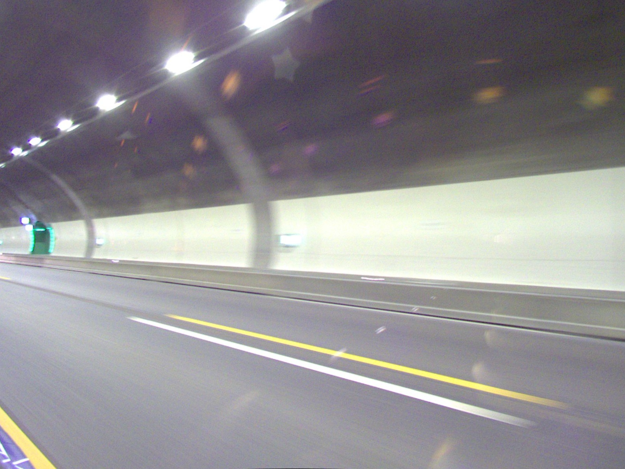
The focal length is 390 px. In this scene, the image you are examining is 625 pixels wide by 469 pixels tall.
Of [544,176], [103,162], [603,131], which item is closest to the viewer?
[603,131]

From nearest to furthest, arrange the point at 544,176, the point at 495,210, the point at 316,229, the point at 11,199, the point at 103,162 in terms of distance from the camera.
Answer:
the point at 544,176
the point at 495,210
the point at 316,229
the point at 103,162
the point at 11,199

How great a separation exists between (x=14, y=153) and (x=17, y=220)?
1876 centimetres

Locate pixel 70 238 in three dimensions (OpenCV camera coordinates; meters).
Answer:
(-21.07, 0.38, 33.17)

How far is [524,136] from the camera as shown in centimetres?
1064

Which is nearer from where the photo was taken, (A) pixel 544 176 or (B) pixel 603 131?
(B) pixel 603 131

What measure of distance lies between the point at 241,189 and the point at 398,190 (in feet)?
25.9

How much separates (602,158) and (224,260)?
1533cm

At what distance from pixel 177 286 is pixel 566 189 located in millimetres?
10910

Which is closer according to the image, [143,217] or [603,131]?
[603,131]

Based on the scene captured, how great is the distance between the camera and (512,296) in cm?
638

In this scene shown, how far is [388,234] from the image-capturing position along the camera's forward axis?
13.9 m

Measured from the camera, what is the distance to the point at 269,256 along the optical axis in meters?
17.5

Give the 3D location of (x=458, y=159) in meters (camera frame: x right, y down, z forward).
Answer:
(4.38, -2.19, 11.90)

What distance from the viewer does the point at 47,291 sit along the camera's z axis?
10307 mm

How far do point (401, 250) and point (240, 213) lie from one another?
858 cm

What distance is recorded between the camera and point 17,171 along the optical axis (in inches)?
1203

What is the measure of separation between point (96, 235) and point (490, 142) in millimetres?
28901

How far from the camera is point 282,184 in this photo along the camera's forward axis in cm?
1659

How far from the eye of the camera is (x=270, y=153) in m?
15.9

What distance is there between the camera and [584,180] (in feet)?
33.6

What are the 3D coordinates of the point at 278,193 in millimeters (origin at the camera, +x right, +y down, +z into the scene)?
(-1486, -1727, 16944)

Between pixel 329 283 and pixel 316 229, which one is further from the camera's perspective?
pixel 316 229
